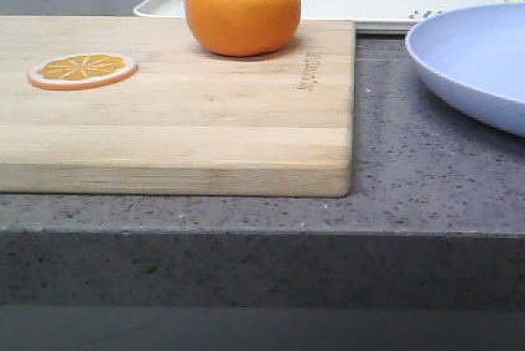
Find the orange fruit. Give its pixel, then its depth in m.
(237, 6), 0.362 m
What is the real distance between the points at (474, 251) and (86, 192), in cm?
16.7
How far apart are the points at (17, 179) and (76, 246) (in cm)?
4.4
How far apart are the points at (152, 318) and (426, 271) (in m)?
0.131
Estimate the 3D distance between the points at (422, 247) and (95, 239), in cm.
13.1
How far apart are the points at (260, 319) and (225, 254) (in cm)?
5.3
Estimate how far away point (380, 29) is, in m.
0.480
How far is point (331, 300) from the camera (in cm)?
25.5
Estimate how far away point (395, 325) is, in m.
0.284
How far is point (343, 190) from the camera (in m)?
0.262
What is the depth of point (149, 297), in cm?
25.5
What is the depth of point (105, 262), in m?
0.249
